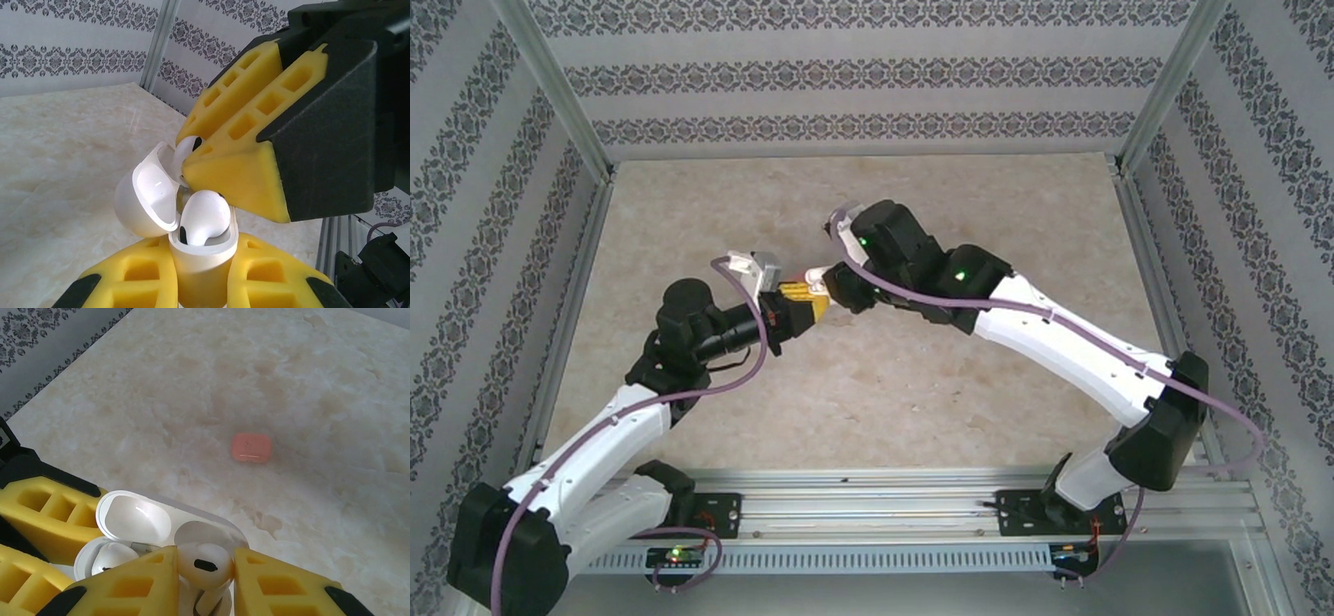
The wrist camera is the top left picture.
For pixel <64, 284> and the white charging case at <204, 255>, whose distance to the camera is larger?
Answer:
Pixel <64, 284>
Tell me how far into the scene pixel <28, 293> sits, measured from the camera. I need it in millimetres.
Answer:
Approx. 275 millimetres
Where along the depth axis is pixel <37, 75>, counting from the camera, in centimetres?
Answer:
Approx. 57.4 centimetres
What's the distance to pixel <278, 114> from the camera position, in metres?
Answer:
Approx. 0.075 metres
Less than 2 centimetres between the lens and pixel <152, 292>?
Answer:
Nope
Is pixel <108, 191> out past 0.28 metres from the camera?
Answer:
Yep
